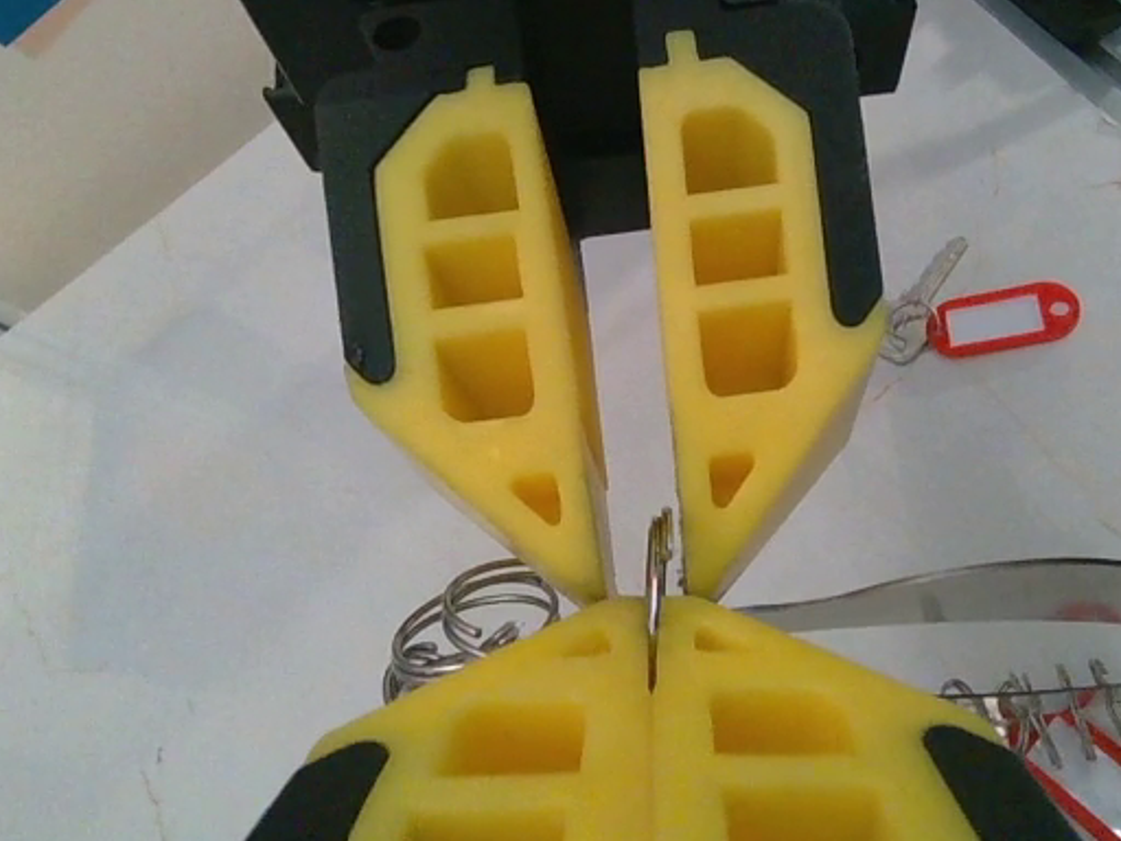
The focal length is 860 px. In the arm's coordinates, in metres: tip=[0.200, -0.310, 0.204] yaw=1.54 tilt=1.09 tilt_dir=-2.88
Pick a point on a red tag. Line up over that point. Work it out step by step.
Red tag: at (1113, 796)
Going straight down, the gripper lands at: (996, 773)
Gap right in the picture: about 0.027 m
Gap up in the picture: about -0.006 m
Picture right, in the arm's axes = (cos(yaw), sin(yaw)) = (cos(1.54), sin(1.54)) = (0.031, 1.000)
Picture up, in the arm's axes = (-sin(yaw), cos(yaw)) = (-1.000, 0.031)
Move = gap right * picture right + gap up * picture up = 0.027 * (0.031, 1.000) + (-0.006) * (-1.000, 0.031) = (0.007, 0.027) m
Target = tip + move = (0.200, -0.310) + (0.007, 0.027) = (0.207, -0.283) m
Length of the move = sqrt(0.007^2 + 0.027^2) = 0.028 m
Lined up already (within 0.02 m)? 0.028 >= 0.02, so no
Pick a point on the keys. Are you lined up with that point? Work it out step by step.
Keys: at (925, 285)
Going straight down, the gripper lands at: (996, 773)
Gap right in the picture: about 0.008 m, ignoring height (the point only appears left of the landing spot because of the viewpoint)
Gap up in the picture: about 0.156 m
Picture right, in the arm's axes = (cos(yaw), sin(yaw)) = (cos(1.54), sin(1.54)) = (0.031, 1.000)
Picture up, in the arm's axes = (-sin(yaw), cos(yaw)) = (-1.000, 0.031)
Move = gap right * picture right + gap up * picture up = 0.008 * (0.031, 1.000) + 0.156 * (-1.000, 0.031) = (-0.156, 0.013) m
Target = tip + move = (0.200, -0.310) + (-0.156, 0.013) = (0.044, -0.297) m
Length of the move = sqrt((-0.156)^2 + 0.013^2) = 0.157 m
Lined up (within 0.02 m)? 0.157 >= 0.02, so no
